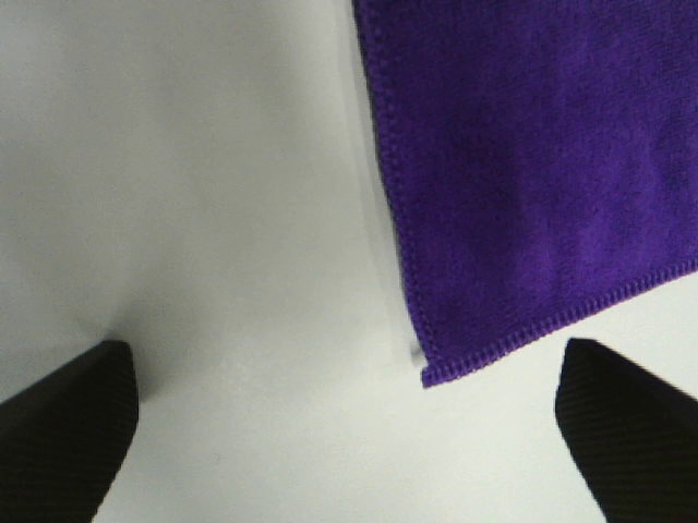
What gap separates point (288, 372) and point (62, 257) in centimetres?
6.3

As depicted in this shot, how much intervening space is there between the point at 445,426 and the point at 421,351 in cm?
3.3

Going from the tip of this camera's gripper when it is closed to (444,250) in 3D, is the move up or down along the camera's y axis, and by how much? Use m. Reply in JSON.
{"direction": "up", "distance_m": 0.028}

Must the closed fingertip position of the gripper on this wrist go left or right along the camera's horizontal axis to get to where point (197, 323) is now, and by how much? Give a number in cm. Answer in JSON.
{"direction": "left", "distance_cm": 3.6}

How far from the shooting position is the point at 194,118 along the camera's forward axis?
112 mm

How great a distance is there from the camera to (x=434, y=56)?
12.1 centimetres

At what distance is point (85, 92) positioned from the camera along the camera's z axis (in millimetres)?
104

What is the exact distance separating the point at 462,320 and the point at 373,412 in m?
0.039

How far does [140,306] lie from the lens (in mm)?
124

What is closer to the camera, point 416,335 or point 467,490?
point 416,335

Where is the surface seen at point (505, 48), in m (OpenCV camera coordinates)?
(0.037, -0.044, 0.126)

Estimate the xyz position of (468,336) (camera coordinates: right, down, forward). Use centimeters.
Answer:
(3.5, 2.8, 15.4)

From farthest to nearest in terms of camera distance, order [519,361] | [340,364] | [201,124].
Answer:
1. [519,361]
2. [340,364]
3. [201,124]

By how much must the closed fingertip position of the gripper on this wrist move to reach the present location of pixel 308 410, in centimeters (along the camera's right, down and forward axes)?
(-1.1, 1.7, 3.2)

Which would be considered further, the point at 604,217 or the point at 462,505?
the point at 462,505

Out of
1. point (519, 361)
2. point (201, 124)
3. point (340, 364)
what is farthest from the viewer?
point (519, 361)

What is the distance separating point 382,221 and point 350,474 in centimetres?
8.4

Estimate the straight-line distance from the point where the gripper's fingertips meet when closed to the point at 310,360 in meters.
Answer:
0.028

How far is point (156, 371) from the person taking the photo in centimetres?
13.2

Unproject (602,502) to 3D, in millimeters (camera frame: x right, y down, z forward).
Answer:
(49, 51, 105)

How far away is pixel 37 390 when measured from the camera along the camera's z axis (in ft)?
0.305

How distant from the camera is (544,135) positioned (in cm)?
13.9

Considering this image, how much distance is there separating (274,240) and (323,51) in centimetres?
4.4

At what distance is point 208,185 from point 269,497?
3.88 inches

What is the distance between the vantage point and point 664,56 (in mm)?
142

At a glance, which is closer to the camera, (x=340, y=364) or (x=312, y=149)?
(x=312, y=149)

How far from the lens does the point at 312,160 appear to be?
12.4cm
